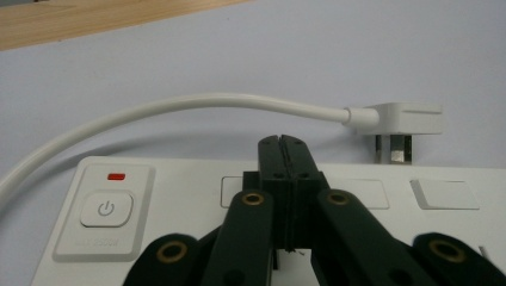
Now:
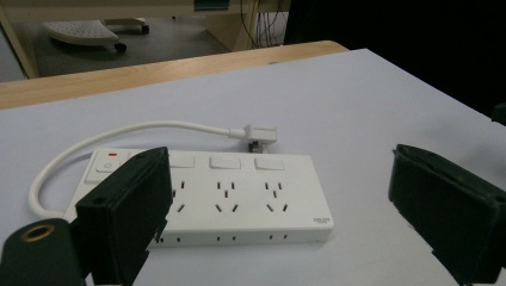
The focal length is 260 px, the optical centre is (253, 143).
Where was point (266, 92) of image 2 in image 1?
[373, 28]
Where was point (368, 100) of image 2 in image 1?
out of view
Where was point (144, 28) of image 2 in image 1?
out of view
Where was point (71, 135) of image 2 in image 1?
[49, 114]
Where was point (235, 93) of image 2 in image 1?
[323, 30]
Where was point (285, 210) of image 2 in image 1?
out of view
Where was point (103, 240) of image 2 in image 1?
on the gripper
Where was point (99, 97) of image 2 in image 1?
[99, 38]
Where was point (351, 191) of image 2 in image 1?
out of view
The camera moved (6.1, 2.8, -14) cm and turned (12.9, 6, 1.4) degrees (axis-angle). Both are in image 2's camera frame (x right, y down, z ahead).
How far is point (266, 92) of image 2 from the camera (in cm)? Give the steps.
Same point in image 1: (373, 28)
Lens distortion: small
Without the rotation = (373, 28) rotated by (-12.9, -6, -1.4) degrees = (333, 93)
Disparity in x = 333 - 266 = 67 px
Pixels from centre = 333 - 253 = 80 px
Depth = (focal length × move right - pixels from centre × move ahead) / disparity = (260 × 6.1 - 80 × (-14)) / 67 = (1586 - (-1120)) / 67 = 2706 / 67 = 40.4 cm
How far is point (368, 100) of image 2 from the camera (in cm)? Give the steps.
Same point in image 1: out of view, so can't triangulate
Depth ≈ 43.8 cm
